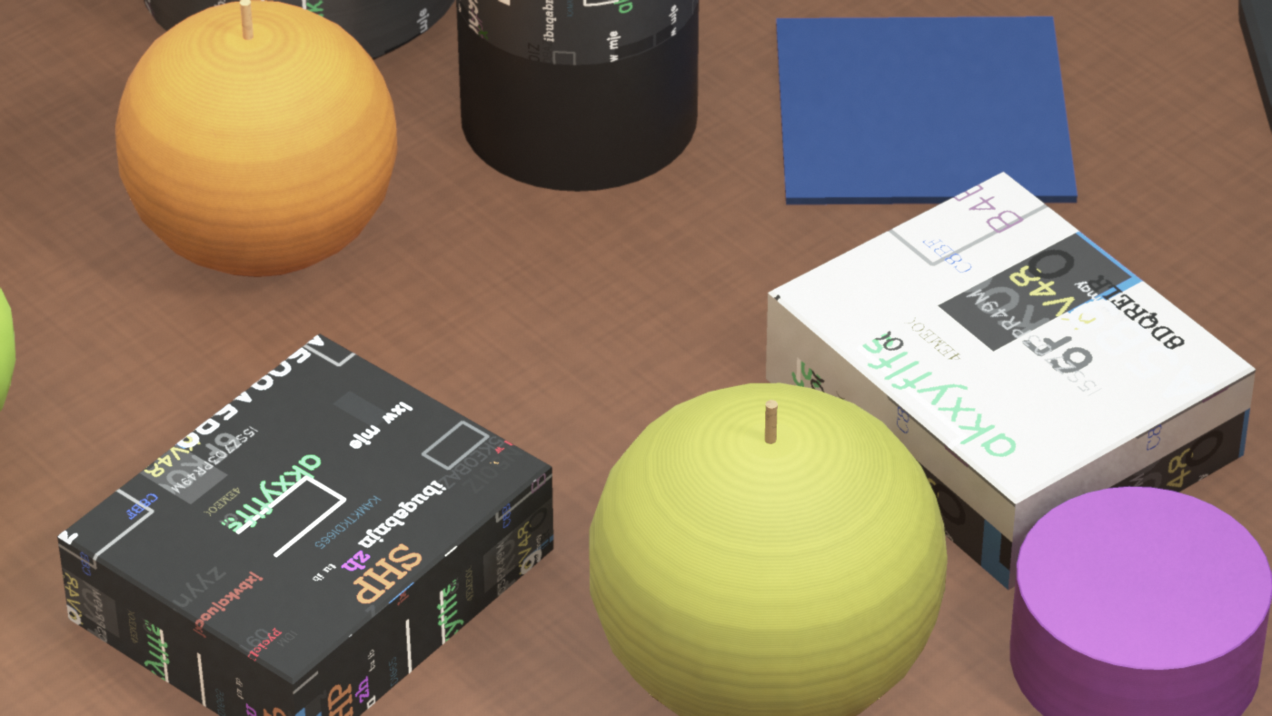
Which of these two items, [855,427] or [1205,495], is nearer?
[855,427]

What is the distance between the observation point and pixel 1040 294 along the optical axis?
936 mm

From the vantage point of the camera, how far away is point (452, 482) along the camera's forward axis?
0.892 metres

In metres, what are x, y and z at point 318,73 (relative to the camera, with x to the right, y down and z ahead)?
(-0.074, -0.066, 0.950)

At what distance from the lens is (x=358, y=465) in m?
0.896

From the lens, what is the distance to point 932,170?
1.009 metres

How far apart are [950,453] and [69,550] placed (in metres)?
0.194

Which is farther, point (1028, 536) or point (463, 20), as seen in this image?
point (463, 20)

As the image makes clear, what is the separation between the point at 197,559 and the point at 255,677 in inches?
1.29

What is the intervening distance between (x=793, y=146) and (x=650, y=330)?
0.075 m

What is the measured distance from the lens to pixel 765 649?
830mm

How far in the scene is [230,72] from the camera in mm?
945

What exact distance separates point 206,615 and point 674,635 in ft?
0.337

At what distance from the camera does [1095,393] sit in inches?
35.87

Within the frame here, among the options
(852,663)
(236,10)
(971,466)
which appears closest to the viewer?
(852,663)

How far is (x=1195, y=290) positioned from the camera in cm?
98.0

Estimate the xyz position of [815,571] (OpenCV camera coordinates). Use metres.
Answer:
(0.036, 0.044, 0.827)
